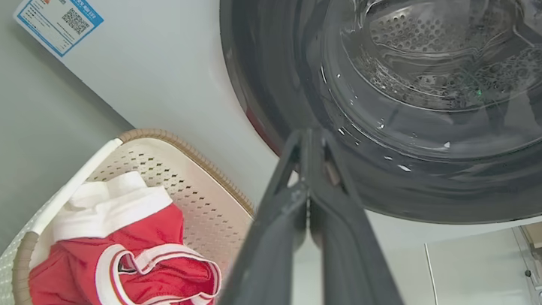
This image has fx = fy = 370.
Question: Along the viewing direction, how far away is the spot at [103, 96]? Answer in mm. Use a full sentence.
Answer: The distance between the lens and the spot at [103, 96] is 509 millimetres.

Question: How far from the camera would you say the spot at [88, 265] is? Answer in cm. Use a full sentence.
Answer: The depth of the spot at [88, 265] is 39.3 centimetres.

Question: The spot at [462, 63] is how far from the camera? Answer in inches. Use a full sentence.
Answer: Relative to the camera, the spot at [462, 63] sits at a depth of 15.6 inches.

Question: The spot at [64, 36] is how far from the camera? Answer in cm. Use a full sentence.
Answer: From the lens, the spot at [64, 36] is about 45.3 centimetres away.

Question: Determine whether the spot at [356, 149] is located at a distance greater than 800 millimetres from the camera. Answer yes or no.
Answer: No

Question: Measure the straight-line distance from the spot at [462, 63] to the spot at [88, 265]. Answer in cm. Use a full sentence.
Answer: distance from the spot at [462, 63] to the spot at [88, 265] is roughly 45.6 centimetres

